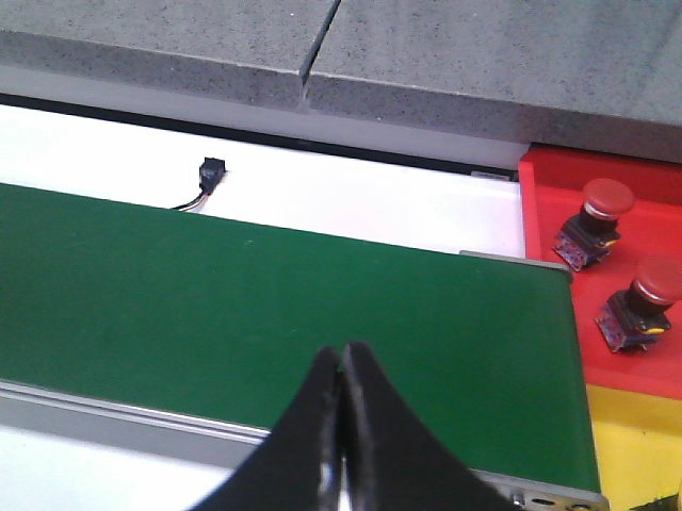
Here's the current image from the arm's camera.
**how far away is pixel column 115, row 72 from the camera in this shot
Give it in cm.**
51.8

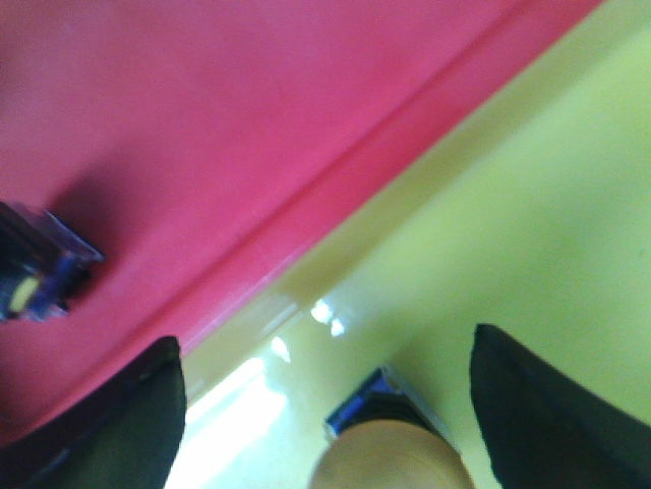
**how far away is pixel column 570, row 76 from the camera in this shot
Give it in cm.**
17.9

